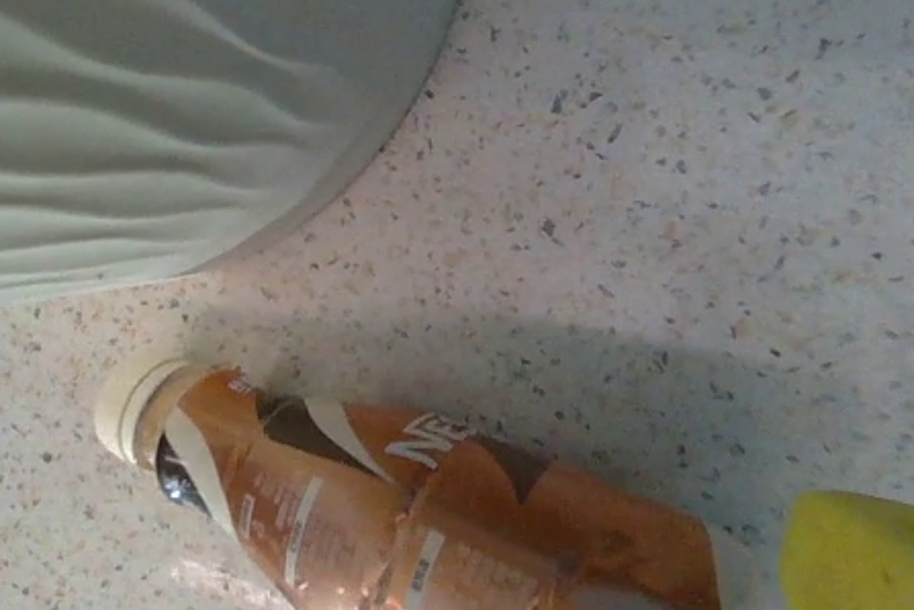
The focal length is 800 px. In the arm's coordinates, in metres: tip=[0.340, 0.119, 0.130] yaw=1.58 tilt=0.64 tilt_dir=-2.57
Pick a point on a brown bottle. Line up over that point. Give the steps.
Brown bottle: pixel (430, 555)
Going straight down, the gripper lands at: (552, 401)
Error right in the picture ≈ -0.014 m
Error up in the picture ≈ -0.024 m
Picture right, in the arm's axes = (cos(yaw), sin(yaw)) = (cos(1.58), sin(1.58)) = (-0.009, 1.000)
Picture up, in the arm's axes = (-sin(yaw), cos(yaw)) = (-1.000, -0.009)
Move = error right × picture right + error up × picture up = -0.014 × (-0.009, 1.000) + (-0.024) × (-1.000, -0.009) = (0.024, -0.014) m
New position = tip + move = (0.340, 0.119) + (0.024, -0.014) = (0.364, 0.105) m
Length of the move = √(0.024² + (-0.014)²) = 0.028 m
Lined up before moving (within 0.02 m)? 0.028 ≥ 0.02, so no
